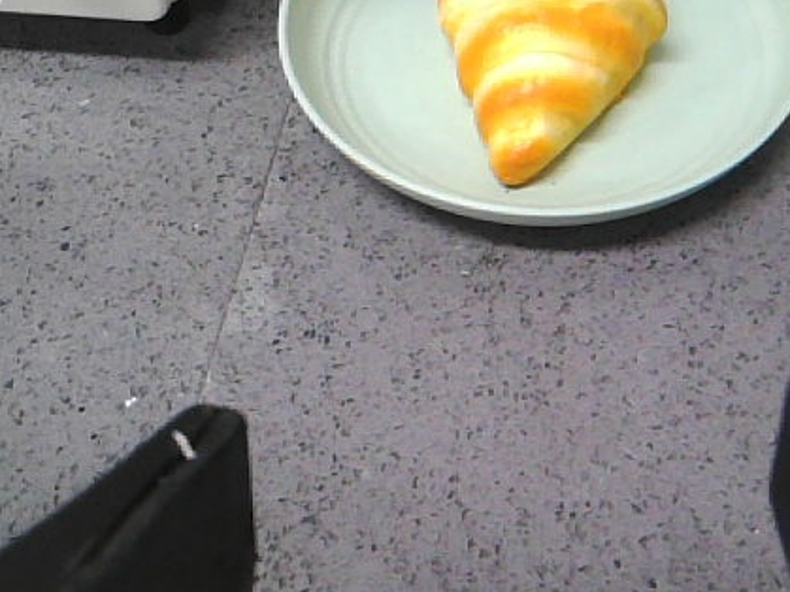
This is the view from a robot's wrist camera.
Question: Where, left or right, would the bread at (551, 2) be in a left-right mirrored copy of the picture?
Answer: left

Question: Would pulling the bread at (551, 2) to the left bring it closer to the centre of the photo?
Answer: yes

